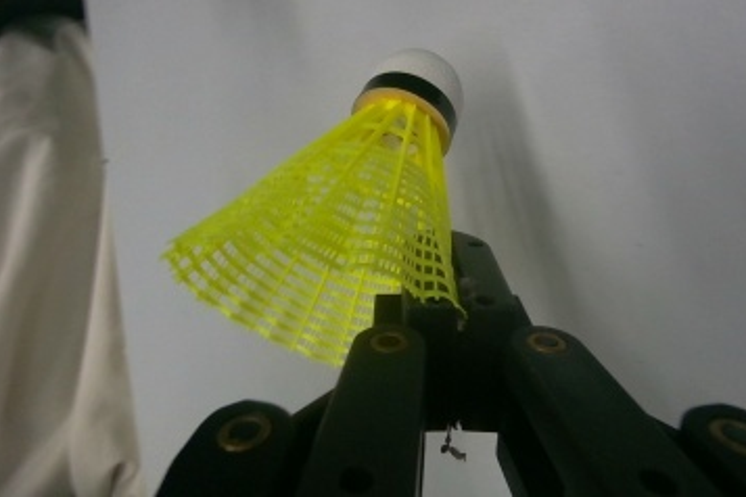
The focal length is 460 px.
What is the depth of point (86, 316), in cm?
23.7
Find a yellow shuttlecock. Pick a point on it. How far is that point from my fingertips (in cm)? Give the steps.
Where the fingertips would meet: pixel (432, 272), depth ≈ 11.2 cm
Yellow shuttlecock: pixel (331, 237), depth ≈ 8.2 cm
Ahead = object depth − fingertip depth = 8.2 − 11.2 = -3.0 cm
Right of the fingertips ≈ -2.1 cm
Down from the fingertips ≈ -0.8 cm
Straight-line distance = √(ahead² + right² + down²) = √((-3.0)² + (-2.1)² + (-0.8)²) = 3.7 cm
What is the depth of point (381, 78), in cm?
9.0
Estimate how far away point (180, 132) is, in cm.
21.0
